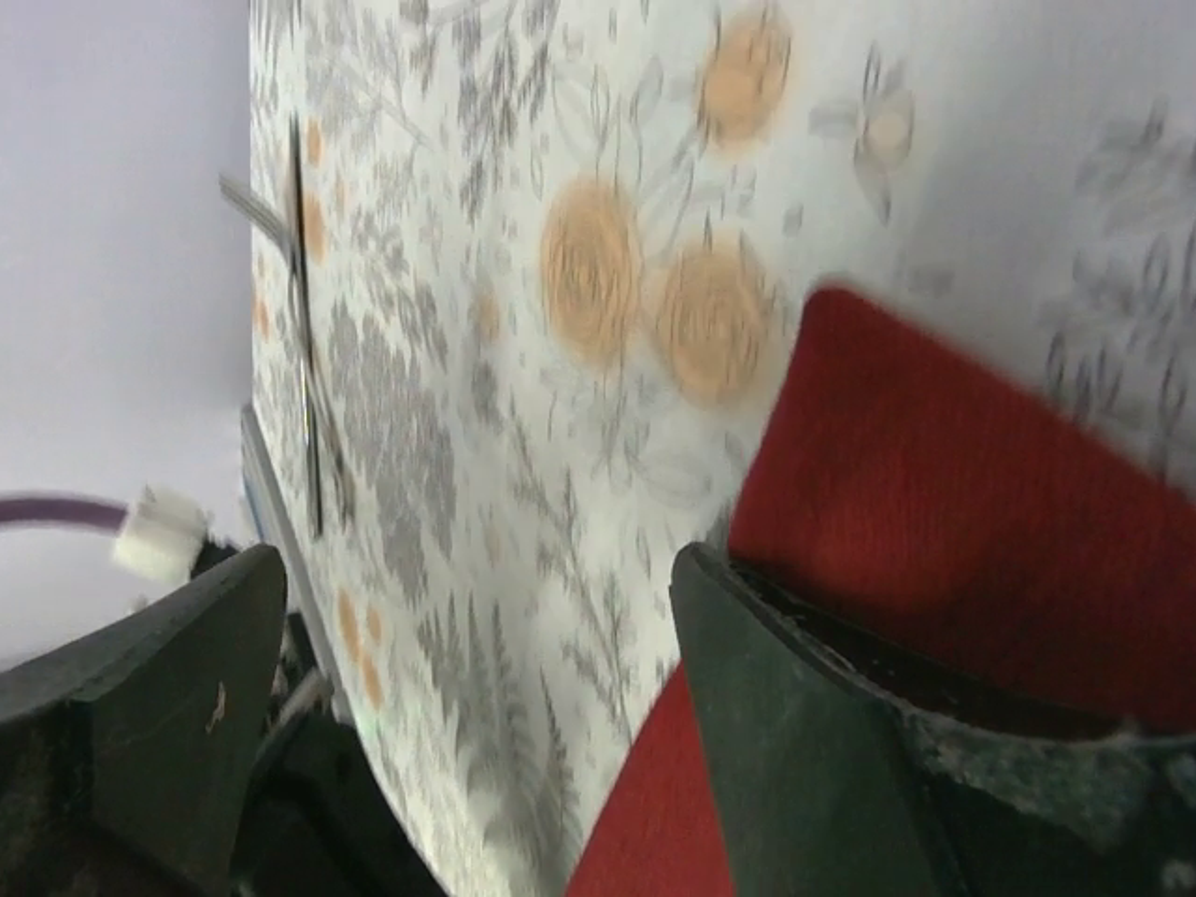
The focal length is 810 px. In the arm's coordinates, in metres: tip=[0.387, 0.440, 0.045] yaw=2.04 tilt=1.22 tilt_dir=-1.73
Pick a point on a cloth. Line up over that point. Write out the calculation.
Cloth: pixel (604, 169)
Going straight down, the gripper lands at: (650, 524)
Error right in the image: about -0.020 m
Error up in the image: about 0.069 m
Image right, in the arm's axes = (cos(yaw), sin(yaw)) = (cos(2.04), sin(2.04)) = (-0.452, 0.892)
Image up, in the arm's axes = (-sin(yaw), cos(yaw)) = (-0.892, -0.452)
Move = error right * image right + error up * image up = -0.020 * (-0.452, 0.892) + 0.069 * (-0.892, -0.452) = (-0.053, -0.049) m
New position = tip + move = (0.387, 0.440) + (-0.053, -0.049) = (0.334, 0.391) m
Distance to move = sqrt((-0.053)^2 + (-0.049)^2) = 0.072 m
Lined up already (within 0.02 m)? 0.072 >= 0.02, so no
